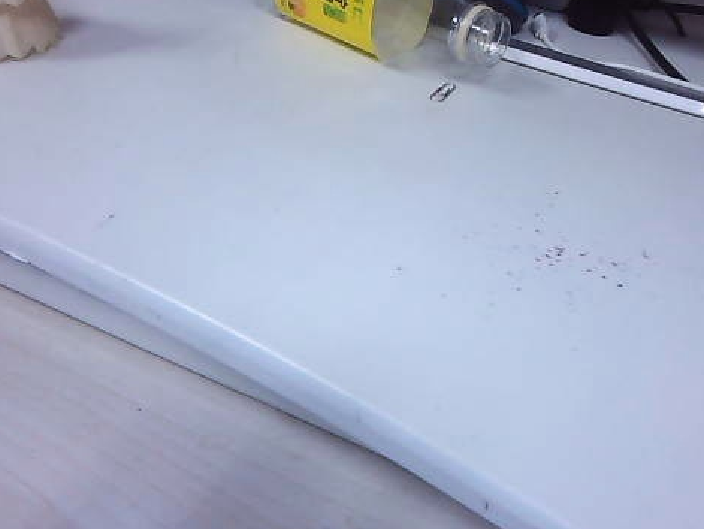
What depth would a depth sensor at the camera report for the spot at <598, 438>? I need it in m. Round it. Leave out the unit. 0.20
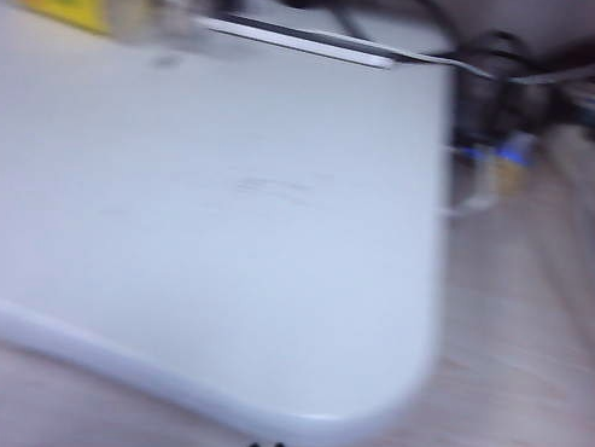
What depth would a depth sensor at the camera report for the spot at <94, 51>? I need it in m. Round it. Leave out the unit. 0.38
